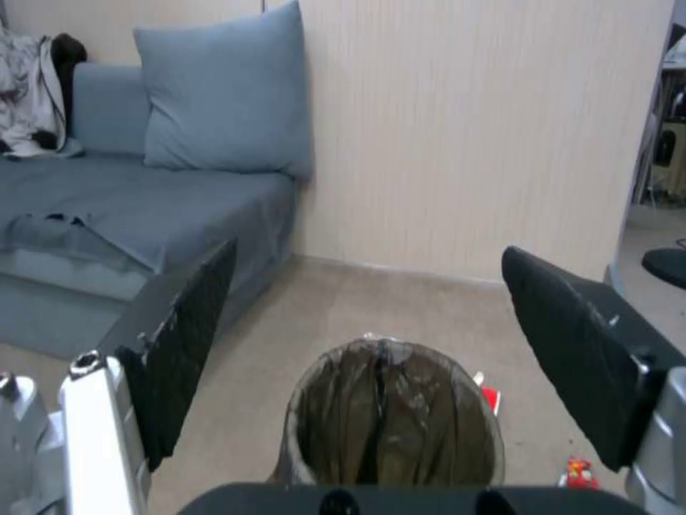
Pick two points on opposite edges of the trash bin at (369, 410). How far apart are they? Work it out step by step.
Real size ~ 24.7 cm
Opposite edges: (286, 409), (493, 412)
Apparent size = sqrt((493 - 286)**2 + (412 - 409)**2) = 207 px
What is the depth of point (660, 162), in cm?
266.5
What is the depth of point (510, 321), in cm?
114.6
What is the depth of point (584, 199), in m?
1.209
